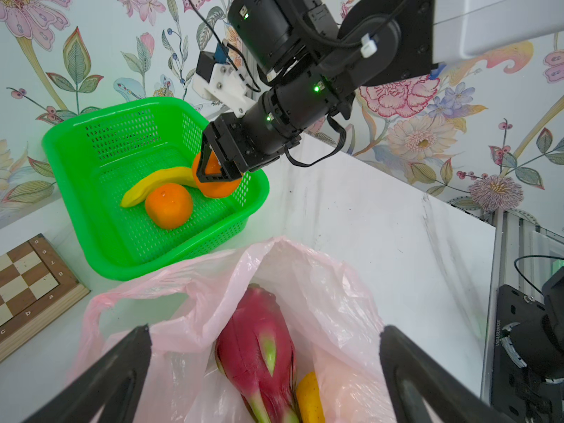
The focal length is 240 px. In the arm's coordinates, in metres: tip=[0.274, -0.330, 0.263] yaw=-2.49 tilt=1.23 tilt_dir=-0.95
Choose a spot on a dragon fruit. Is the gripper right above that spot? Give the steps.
Dragon fruit: at (253, 347)
Going straight down, the gripper lands at: (250, 405)
Offset right in the image ~ 0.001 m
Offset up in the image ~ 0.043 m
Image right, in the arm's axes = (cos(yaw), sin(yaw)) = (cos(-2.49), sin(-2.49)) = (-0.795, -0.606)
Image up, in the arm's axes = (-sin(yaw), cos(yaw)) = (0.606, -0.795)
Move = offset right * image right + offset up * image up = 0.001 * (-0.795, -0.606) + 0.043 * (0.606, -0.795) = (0.025, -0.035) m
Target = tip + move = (0.274, -0.330) + (0.025, -0.035) = (0.299, -0.365) m
Length of the move = sqrt(0.025**2 + (-0.035)**2) = 0.043 m
Lined up (within 0.02 m)? 0.043 >= 0.02, so no
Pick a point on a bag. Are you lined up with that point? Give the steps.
Bag: at (326, 303)
Going straight down, the gripper lands at: (250, 405)
Offset right in the image ~ 0.073 m
Offset up in the image ~ 0.070 m
Image right, in the arm's axes = (cos(yaw), sin(yaw)) = (cos(-2.49), sin(-2.49)) = (-0.795, -0.606)
Image up, in the arm's axes = (-sin(yaw), cos(yaw)) = (0.606, -0.795)
Move = offset right * image right + offset up * image up = 0.073 * (-0.795, -0.606) + 0.070 * (0.606, -0.795) = (-0.016, -0.100) m
Target = tip + move = (0.274, -0.330) + (-0.016, -0.100) = (0.258, -0.430) m
Length of the move = sqrt((-0.016)**2 + (-0.100)**2) = 0.101 m
Lined up (within 0.02 m)? 0.101 >= 0.02, so no
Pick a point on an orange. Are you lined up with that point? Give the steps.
Orange: at (169, 204)
Going straight down, the gripper lands at: (250, 405)
Offset right in the image ~ -0.142 m
Offset up in the image ~ 0.246 m
Image right, in the arm's axes = (cos(yaw), sin(yaw)) = (cos(-2.49), sin(-2.49)) = (-0.795, -0.606)
Image up, in the arm's axes = (-sin(yaw), cos(yaw)) = (0.606, -0.795)
Move = offset right * image right + offset up * image up = -0.142 * (-0.795, -0.606) + 0.246 * (0.606, -0.795) = (0.262, -0.110) m
Target = tip + move = (0.274, -0.330) + (0.262, -0.110) = (0.536, -0.440) m
Length of the move = sqrt(0.262**2 + (-0.110)**2) = 0.284 m
Lined up (within 0.02 m)? 0.284 >= 0.02, so no
